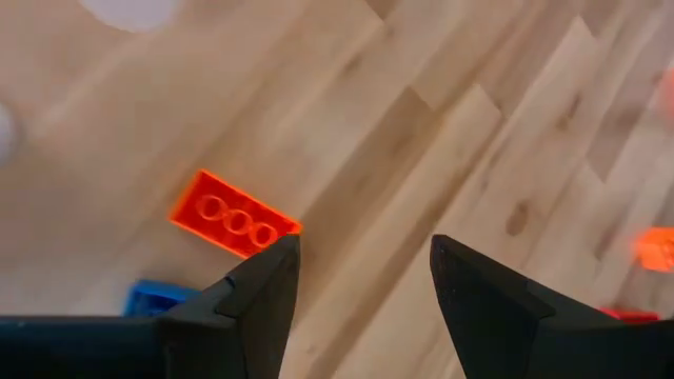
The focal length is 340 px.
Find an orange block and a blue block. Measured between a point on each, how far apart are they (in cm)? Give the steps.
Orange block: pixel (221, 214), depth: about 18.6 cm
Blue block: pixel (155, 296), depth: about 17.2 cm
Difference in the image plane: about 5.0 cm
Depth difference = 18.6 - 17.2 = 1.4 cm
Straight-line distance = sqrt(difference in the image plane^2 + depth difference^2) = sqrt(5.0^2 + 1.4^2) = 5.2 cm
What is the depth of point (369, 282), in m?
0.241
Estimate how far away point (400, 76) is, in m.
0.251
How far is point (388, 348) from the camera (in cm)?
24.6
